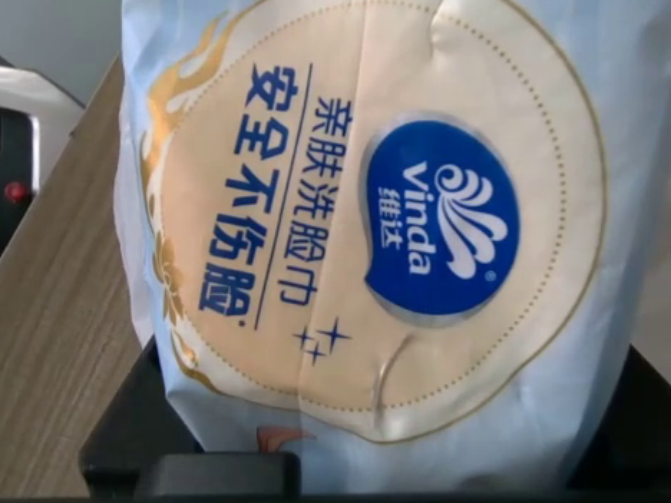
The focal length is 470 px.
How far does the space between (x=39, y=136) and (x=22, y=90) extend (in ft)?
0.282

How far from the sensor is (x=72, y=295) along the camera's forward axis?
209mm

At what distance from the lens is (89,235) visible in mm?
216

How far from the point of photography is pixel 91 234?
0.216 metres

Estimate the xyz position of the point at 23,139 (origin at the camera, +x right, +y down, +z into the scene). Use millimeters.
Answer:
(-504, -181, 739)

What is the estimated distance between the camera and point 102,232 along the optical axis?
21.8 cm

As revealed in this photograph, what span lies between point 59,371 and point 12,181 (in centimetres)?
67.5

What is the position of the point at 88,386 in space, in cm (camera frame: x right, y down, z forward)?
(-10.9, 6.0, 20.3)

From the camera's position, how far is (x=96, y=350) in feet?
0.680

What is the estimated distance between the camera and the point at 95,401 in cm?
20.3

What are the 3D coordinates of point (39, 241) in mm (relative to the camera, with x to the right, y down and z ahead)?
(-135, -5, 209)

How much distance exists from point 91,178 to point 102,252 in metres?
0.037

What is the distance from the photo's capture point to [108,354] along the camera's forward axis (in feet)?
0.682

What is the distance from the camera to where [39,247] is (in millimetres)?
209

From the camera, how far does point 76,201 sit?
0.712 feet
